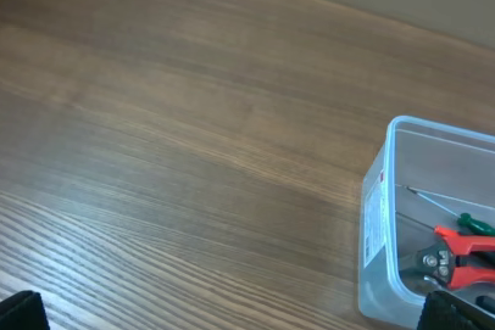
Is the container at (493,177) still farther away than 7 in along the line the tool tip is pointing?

Yes.

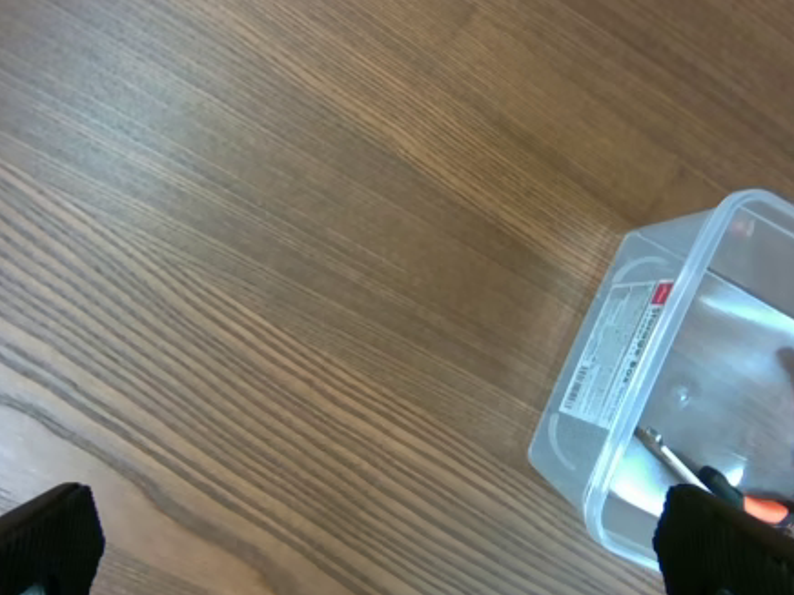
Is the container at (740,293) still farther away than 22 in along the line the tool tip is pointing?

No.

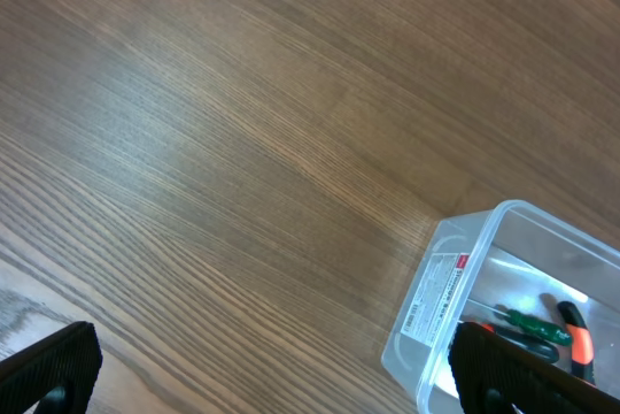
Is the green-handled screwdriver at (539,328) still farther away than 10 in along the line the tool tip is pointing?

No.

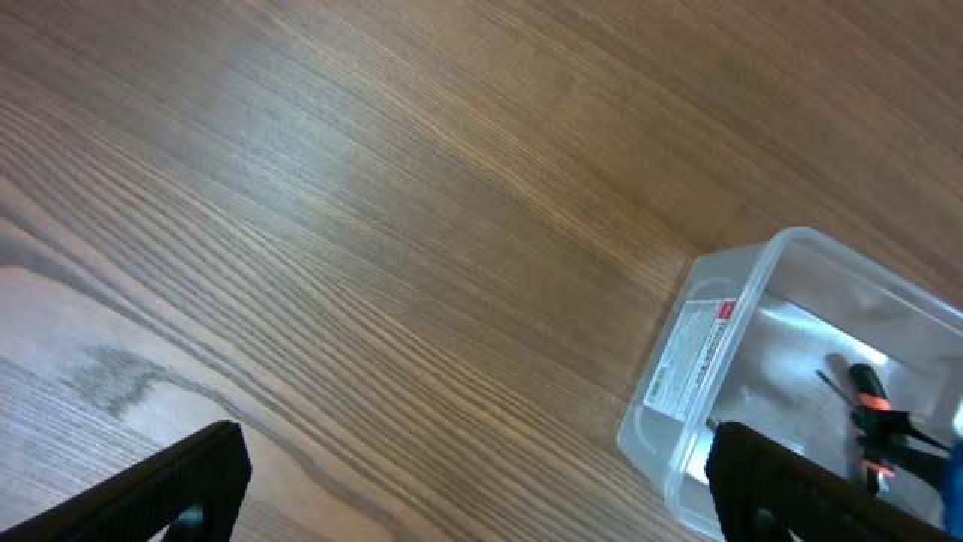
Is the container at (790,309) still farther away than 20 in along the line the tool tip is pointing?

No.

